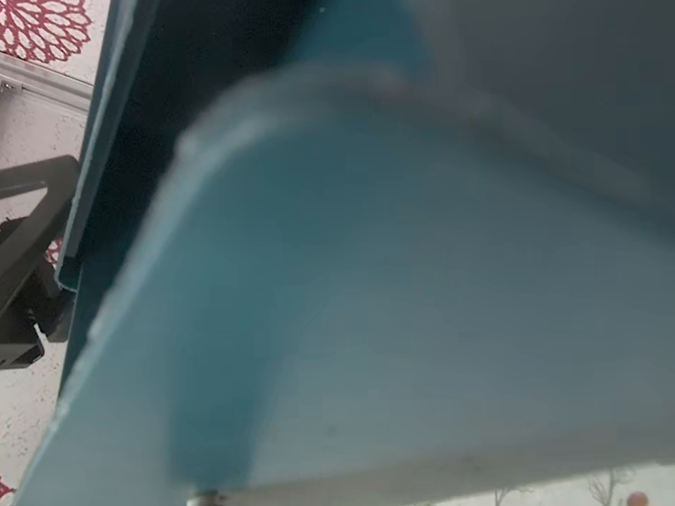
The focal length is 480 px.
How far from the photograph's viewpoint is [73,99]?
2.073 feet

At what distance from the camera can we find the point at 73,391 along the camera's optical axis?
65 mm

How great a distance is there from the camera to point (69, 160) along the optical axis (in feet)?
0.614

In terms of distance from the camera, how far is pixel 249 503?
103mm

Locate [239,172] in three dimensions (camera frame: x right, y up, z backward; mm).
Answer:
(-8, 6, -37)

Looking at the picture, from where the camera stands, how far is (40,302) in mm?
214

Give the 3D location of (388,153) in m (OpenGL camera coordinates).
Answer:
(0.003, 0.007, -0.039)

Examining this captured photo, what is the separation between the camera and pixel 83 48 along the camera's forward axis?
57.4 cm

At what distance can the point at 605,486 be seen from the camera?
0.234 metres

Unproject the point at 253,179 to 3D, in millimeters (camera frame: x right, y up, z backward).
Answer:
(-7, 5, -37)

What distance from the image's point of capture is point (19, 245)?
17.4cm

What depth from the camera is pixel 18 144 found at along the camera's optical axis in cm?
60.4
